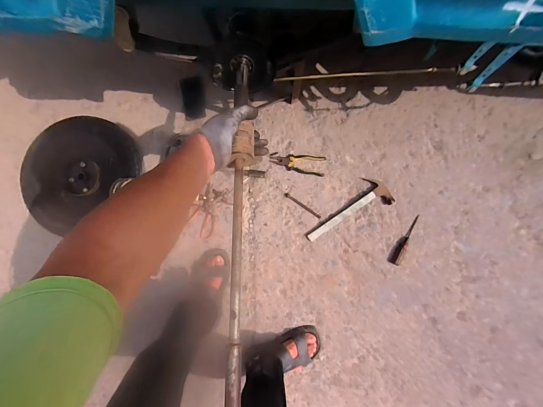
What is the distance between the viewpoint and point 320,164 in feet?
3.40

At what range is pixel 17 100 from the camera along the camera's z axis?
1.09 meters

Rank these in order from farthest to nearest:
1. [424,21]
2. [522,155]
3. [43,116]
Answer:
[43,116] → [522,155] → [424,21]

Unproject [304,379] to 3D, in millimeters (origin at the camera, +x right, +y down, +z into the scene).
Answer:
(119, 641, 992)

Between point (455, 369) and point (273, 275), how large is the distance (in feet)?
2.48

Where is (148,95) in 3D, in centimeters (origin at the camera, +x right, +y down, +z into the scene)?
(-48.9, -42.9, 108.1)

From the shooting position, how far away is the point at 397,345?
0.99 meters

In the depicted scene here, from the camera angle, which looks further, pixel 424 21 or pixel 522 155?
pixel 522 155

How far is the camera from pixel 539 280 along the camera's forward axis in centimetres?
98.3

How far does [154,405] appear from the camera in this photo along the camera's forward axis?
0.54 metres

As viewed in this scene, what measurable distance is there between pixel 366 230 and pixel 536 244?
59.0 centimetres

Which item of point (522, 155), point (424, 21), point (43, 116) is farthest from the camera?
point (43, 116)

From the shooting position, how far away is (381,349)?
3.234ft

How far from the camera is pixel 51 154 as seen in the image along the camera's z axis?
1.03m

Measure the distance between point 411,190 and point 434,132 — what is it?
0.23 m

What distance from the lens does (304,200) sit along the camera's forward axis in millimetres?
1029

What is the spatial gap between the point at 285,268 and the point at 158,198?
0.77 meters

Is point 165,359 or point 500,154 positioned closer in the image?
point 165,359

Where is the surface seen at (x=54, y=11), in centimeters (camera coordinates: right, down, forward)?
(-30.4, -26.9, 38.2)

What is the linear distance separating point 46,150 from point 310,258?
1076mm

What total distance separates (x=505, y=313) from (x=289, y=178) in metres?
0.95

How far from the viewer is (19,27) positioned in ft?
3.64

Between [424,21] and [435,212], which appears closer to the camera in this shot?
[424,21]
